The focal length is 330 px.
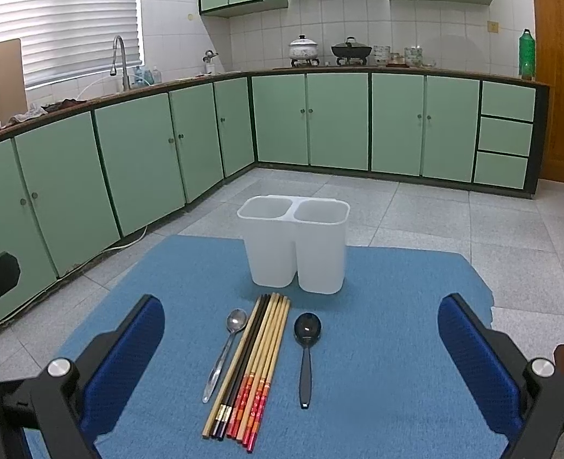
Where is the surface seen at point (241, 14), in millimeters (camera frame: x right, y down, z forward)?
(-403, -1936, 2566)

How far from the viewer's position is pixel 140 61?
2014mm

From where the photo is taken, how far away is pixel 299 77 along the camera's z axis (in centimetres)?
213.3

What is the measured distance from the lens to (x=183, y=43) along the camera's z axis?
229.1 centimetres

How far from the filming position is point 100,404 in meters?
0.071

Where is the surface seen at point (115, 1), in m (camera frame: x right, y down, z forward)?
(-1.169, -1.503, 1.657)

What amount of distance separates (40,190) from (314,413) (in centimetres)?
141.9

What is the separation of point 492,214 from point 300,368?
1.723 metres

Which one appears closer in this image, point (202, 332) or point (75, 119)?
point (202, 332)

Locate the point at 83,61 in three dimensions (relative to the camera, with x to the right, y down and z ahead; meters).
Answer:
(-1.277, -1.020, 1.628)

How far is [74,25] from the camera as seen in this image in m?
1.480

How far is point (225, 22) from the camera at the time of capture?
8.617ft

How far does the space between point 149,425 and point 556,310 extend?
4.392ft

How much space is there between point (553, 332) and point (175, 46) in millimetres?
2897

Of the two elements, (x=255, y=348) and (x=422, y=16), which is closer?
(x=255, y=348)

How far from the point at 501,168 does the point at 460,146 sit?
12.24 inches

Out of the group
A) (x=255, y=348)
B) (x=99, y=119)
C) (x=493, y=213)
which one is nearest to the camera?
(x=255, y=348)

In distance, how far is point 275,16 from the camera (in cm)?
246.7

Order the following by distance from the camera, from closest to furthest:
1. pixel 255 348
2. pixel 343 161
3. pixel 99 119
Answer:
1. pixel 255 348
2. pixel 99 119
3. pixel 343 161

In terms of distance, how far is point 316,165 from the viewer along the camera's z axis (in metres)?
2.398

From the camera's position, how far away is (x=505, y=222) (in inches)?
60.12

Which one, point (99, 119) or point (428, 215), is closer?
point (99, 119)
